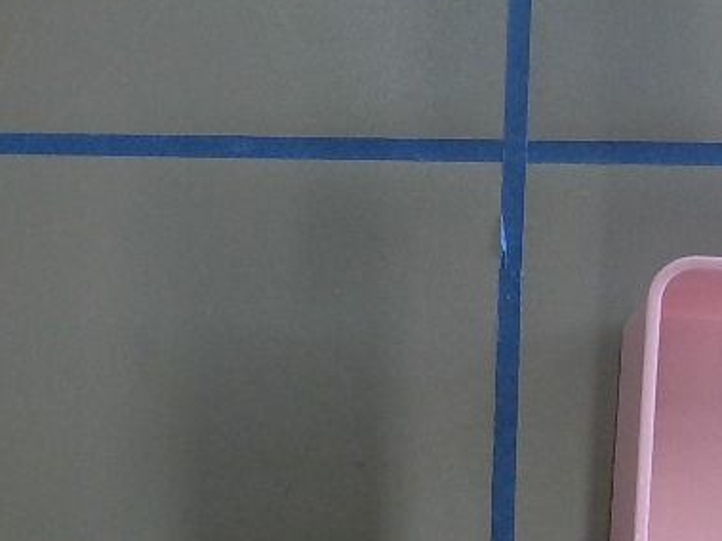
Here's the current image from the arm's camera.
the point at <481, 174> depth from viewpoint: 389 mm.
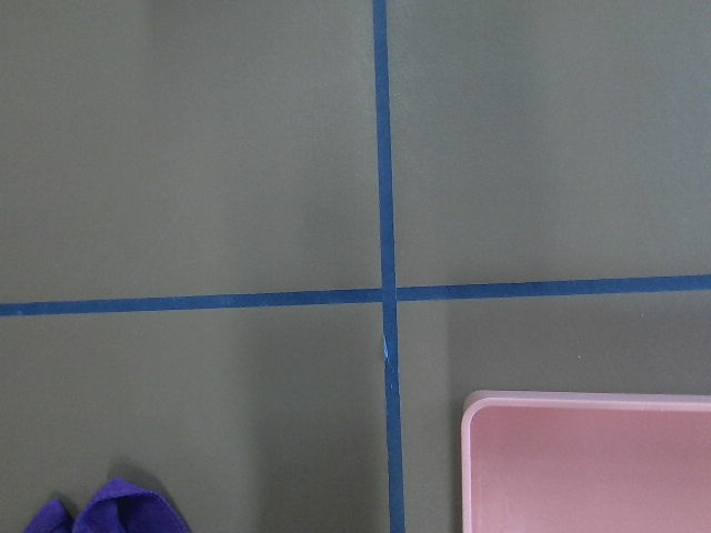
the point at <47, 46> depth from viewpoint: 425 mm.
